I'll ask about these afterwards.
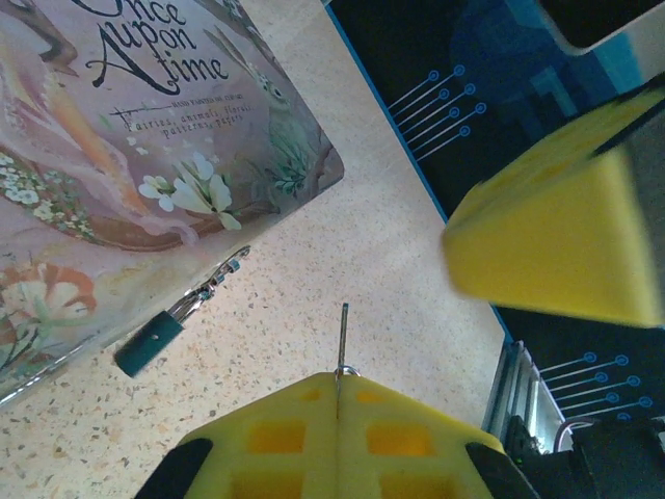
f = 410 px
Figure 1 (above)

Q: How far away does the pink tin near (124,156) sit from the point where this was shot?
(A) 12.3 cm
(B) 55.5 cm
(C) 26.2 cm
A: (A) 12.3 cm
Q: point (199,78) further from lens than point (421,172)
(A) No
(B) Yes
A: (A) No
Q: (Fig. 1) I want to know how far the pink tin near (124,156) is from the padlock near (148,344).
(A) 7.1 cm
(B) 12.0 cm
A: (A) 7.1 cm
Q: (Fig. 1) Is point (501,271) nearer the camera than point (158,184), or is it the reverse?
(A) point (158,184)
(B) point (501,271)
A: (B) point (501,271)
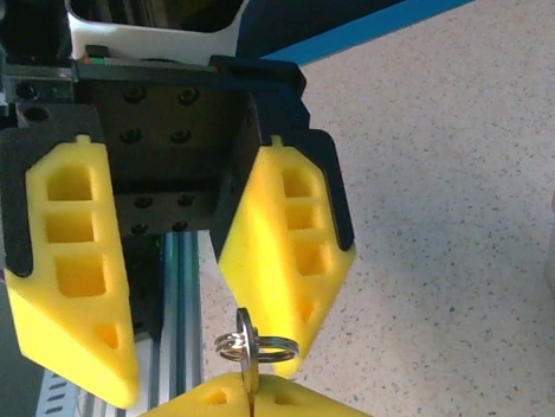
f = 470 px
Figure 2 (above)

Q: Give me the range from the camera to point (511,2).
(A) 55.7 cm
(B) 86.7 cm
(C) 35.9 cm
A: (A) 55.7 cm
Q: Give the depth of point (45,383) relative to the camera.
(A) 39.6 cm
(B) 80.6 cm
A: (A) 39.6 cm
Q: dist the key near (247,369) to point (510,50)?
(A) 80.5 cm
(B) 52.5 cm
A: (B) 52.5 cm
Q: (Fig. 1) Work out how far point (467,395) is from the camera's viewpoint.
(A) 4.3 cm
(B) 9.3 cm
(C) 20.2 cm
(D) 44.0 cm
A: (D) 44.0 cm
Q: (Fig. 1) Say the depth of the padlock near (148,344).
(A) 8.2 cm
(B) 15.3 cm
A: (B) 15.3 cm
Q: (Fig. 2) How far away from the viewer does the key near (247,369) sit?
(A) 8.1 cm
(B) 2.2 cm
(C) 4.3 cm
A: (A) 8.1 cm
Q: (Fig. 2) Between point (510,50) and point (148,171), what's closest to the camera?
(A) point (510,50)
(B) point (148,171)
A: (B) point (148,171)
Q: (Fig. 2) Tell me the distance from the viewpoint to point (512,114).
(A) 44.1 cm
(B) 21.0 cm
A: (A) 44.1 cm
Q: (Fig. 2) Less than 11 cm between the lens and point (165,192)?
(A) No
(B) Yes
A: (A) No
